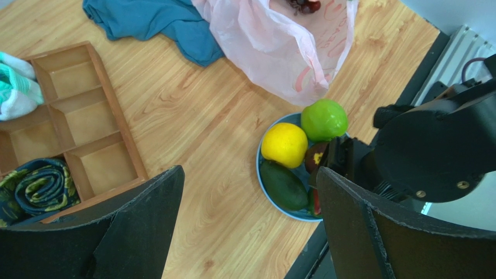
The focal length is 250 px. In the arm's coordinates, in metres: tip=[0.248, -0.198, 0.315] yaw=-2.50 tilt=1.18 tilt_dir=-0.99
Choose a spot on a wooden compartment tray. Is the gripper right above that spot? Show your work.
Wooden compartment tray: pixel (74, 129)
Going straight down, the gripper lands at: (226, 204)
Error right in the image ~ -0.265 m
Error up in the image ~ 0.118 m
Image right, in the arm's axes = (cos(yaw), sin(yaw)) = (cos(-2.50), sin(-2.50)) = (-0.801, -0.598)
Image up, in the arm's axes = (-sin(yaw), cos(yaw)) = (0.598, -0.801)
Move = error right * image right + error up * image up = -0.265 * (-0.801, -0.598) + 0.118 * (0.598, -0.801) = (0.283, 0.064) m
Goal = tip + move = (0.248, -0.198) + (0.283, 0.064) = (0.531, -0.134) m
Length of the move = sqrt(0.283**2 + 0.064**2) = 0.290 m
Lined up (within 0.02 m)? 0.290 >= 0.02, so no
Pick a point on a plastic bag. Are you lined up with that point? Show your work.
Plastic bag: pixel (288, 49)
Going straight down, the gripper lands at: (226, 204)
Error right in the image ~ 0.072 m
Error up in the image ~ 0.205 m
Image right, in the arm's axes = (cos(yaw), sin(yaw)) = (cos(-2.50), sin(-2.50)) = (-0.801, -0.598)
Image up, in the arm's axes = (-sin(yaw), cos(yaw)) = (0.598, -0.801)
Move = error right * image right + error up * image up = 0.072 * (-0.801, -0.598) + 0.205 * (0.598, -0.801) = (0.065, -0.207) m
Goal = tip + move = (0.248, -0.198) + (0.065, -0.207) = (0.313, -0.405) m
Length of the move = sqrt(0.065**2 + (-0.207)**2) = 0.217 m
Lined up (within 0.02 m)? 0.217 >= 0.02, so no
